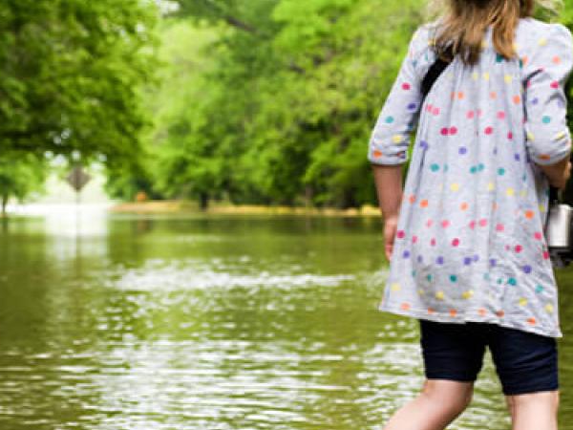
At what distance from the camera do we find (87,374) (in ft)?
30.0

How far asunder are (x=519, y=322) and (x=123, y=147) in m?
45.9

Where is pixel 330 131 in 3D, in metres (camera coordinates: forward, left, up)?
(72.60, -2.07, 3.90)

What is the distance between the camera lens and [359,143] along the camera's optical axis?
216 ft

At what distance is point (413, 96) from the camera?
4.27m

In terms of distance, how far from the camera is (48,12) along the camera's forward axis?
1569 inches

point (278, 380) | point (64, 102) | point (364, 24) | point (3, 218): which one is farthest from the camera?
point (3, 218)

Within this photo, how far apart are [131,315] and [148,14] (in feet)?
117

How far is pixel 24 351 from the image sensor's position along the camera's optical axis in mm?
10424

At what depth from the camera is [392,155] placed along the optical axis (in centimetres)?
429

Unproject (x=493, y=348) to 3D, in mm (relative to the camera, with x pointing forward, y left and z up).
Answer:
(4102, -547, -353)

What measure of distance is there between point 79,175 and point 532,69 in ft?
183

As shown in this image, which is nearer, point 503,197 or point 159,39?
point 503,197

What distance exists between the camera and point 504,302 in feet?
13.1

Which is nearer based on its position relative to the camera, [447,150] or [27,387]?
[447,150]

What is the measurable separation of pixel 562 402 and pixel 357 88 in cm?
5461

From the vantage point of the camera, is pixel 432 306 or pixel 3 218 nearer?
pixel 432 306

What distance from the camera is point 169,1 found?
227 feet

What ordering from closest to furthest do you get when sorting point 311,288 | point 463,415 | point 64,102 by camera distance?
point 463,415 → point 311,288 → point 64,102

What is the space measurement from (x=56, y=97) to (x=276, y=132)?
28.3 meters

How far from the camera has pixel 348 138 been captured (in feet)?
230

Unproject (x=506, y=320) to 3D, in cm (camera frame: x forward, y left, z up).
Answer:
(400, -57, -27)

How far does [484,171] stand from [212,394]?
14.3 ft
